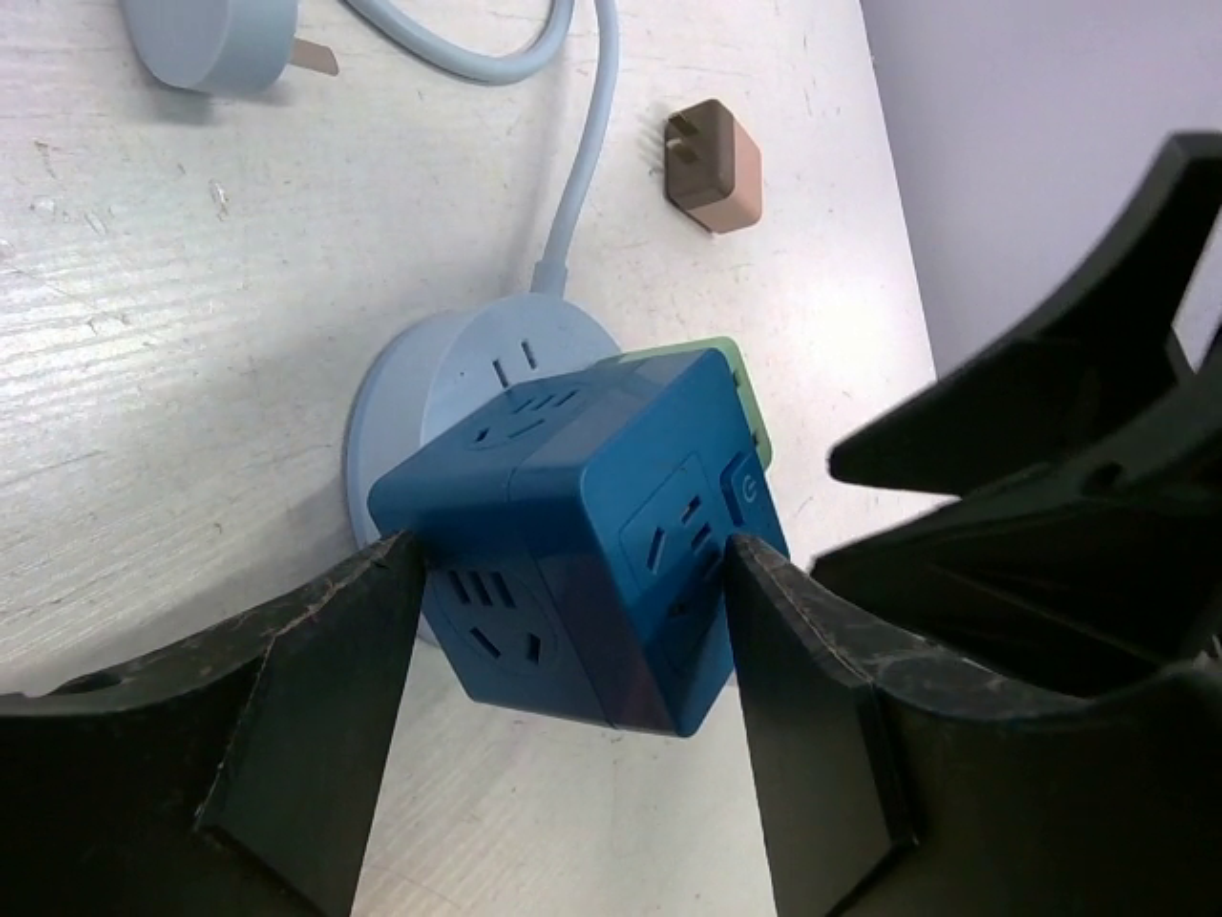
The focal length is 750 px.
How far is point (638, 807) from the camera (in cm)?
26.9
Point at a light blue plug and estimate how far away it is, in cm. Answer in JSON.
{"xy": [220, 39], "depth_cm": 14.2}
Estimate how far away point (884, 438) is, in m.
0.226
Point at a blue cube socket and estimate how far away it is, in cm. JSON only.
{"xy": [554, 478], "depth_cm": 12.5}
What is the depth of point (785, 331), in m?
0.413
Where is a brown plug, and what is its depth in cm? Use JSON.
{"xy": [713, 163], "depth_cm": 31.0}
